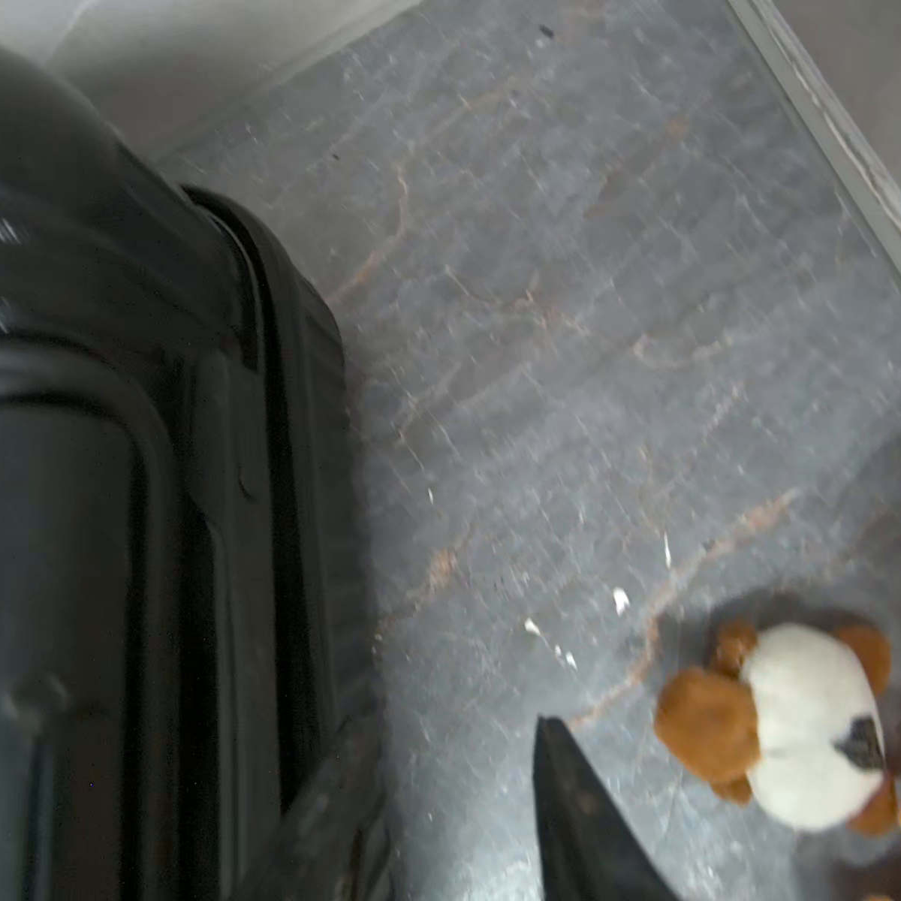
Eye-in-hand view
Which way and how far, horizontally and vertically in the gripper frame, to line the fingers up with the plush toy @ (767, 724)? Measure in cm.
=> right by 12.6cm and down by 10.1cm
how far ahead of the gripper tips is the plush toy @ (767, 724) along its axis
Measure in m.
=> 0.079m
